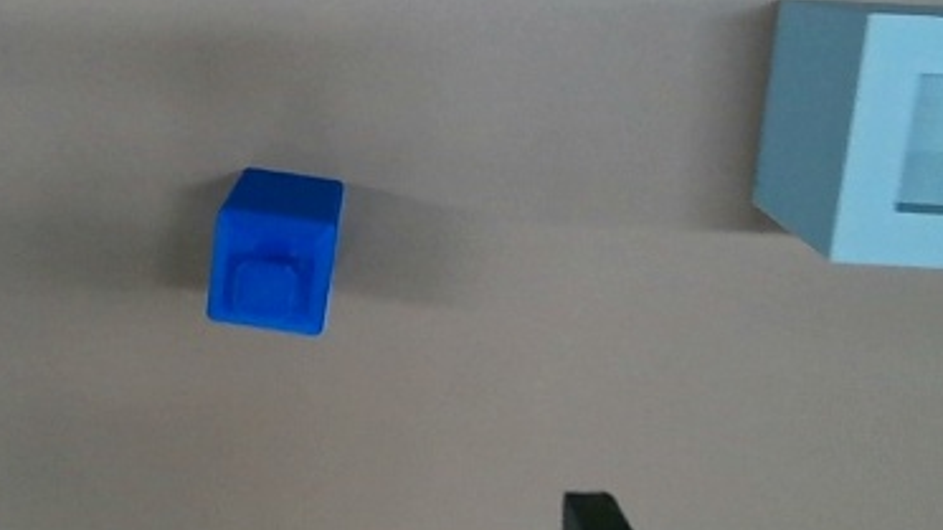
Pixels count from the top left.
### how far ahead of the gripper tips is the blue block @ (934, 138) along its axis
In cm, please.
Approx. 20.0 cm.

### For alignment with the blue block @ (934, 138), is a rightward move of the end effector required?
Yep.

